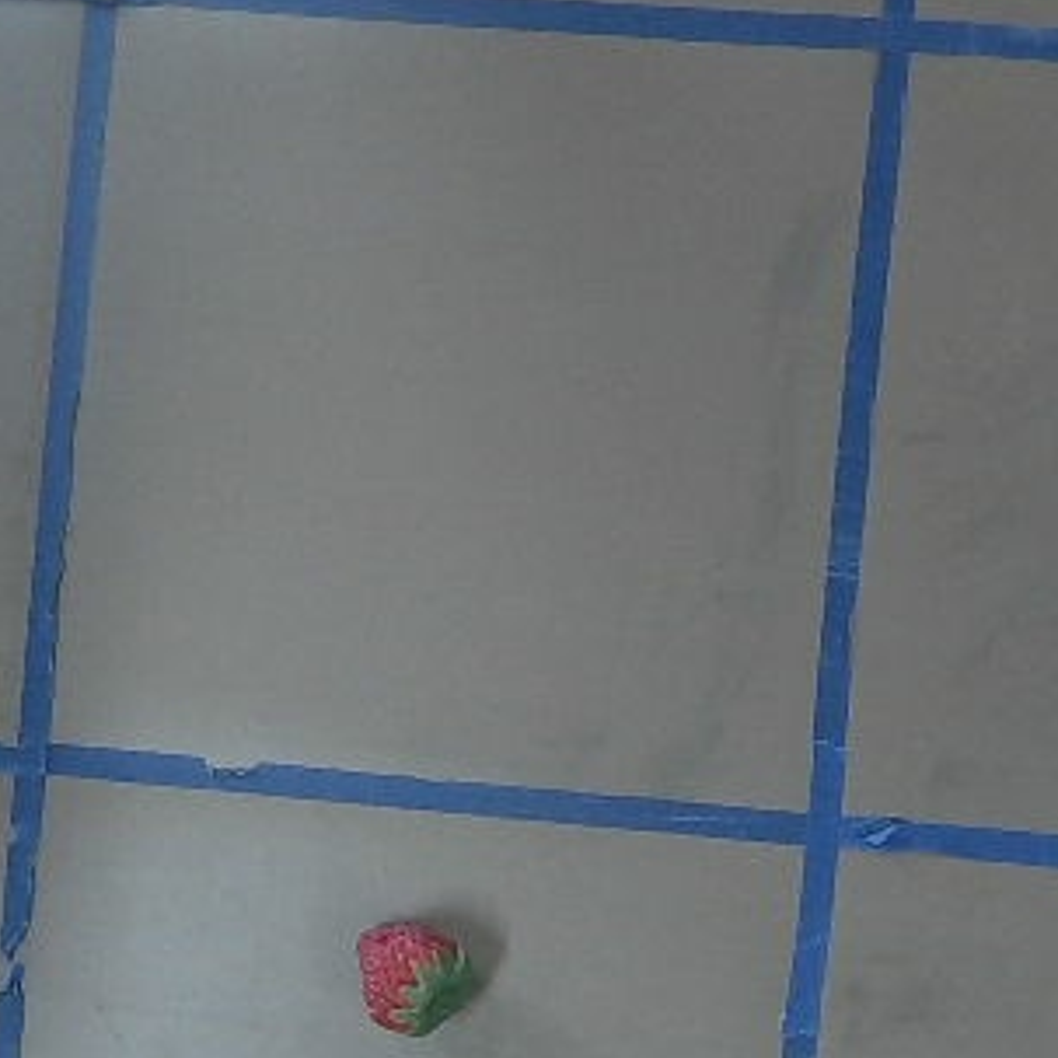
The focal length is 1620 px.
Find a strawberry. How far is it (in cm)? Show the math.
Location: (417, 972)
Endpoints: (388, 924), (438, 1024)
Apparent size = √((438 − 388)² + (1024 − 924)²) = 112 px
Physical size ≈ 3.3 cm
Depth = focal length × physical size / apparent size = 1620 × 3.3 / 112 = 47.7 cm
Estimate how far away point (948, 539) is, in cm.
48.2
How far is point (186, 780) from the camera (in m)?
0.499
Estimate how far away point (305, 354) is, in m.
0.492
